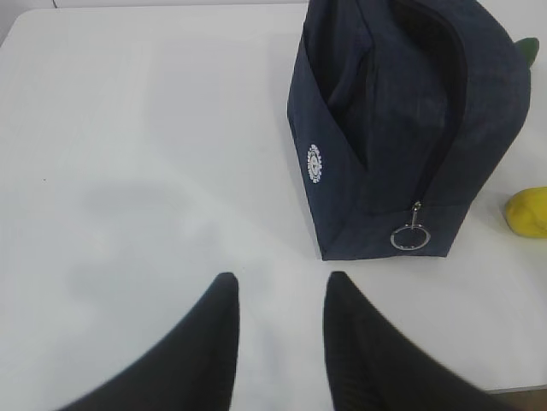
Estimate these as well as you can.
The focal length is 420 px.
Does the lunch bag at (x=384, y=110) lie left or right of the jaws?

right

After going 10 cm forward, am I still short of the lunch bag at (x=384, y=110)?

yep

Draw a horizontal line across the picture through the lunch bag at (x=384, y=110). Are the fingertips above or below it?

below

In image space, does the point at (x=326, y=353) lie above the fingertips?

nope

